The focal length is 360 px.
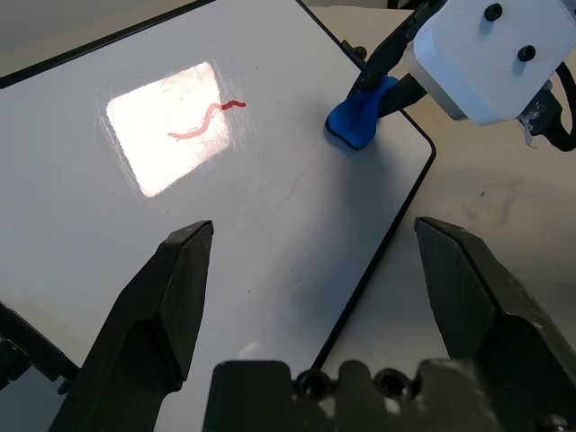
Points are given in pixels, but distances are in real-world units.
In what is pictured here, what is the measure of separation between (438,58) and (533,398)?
11.6 centimetres

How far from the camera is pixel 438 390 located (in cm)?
5.7

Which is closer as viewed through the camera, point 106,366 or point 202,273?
point 106,366

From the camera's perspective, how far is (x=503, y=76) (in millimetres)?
132

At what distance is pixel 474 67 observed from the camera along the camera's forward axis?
13.1 cm

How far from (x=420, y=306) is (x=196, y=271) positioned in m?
0.147

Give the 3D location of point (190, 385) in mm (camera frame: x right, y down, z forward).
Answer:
(-43, 74, 156)

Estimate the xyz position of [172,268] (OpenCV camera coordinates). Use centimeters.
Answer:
(-2.9, 1.3, 8.8)

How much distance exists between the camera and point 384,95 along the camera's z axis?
0.846 feet

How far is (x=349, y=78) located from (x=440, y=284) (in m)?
0.234

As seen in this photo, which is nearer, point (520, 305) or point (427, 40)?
point (520, 305)

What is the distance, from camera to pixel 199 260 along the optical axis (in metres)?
0.107

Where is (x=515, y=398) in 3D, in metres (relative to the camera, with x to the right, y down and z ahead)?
(0.047, 0.037, 0.072)

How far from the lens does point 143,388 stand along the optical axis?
2.97 inches

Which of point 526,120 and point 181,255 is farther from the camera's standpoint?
point 526,120

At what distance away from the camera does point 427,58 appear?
0.136 m

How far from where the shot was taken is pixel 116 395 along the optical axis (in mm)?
65

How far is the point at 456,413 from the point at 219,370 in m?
0.039

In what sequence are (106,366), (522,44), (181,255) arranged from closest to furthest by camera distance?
(106,366), (181,255), (522,44)

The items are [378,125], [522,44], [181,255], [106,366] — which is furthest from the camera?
[378,125]

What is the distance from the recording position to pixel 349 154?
25.7 centimetres

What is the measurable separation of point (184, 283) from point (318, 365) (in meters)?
0.117

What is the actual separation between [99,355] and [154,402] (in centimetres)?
2.1
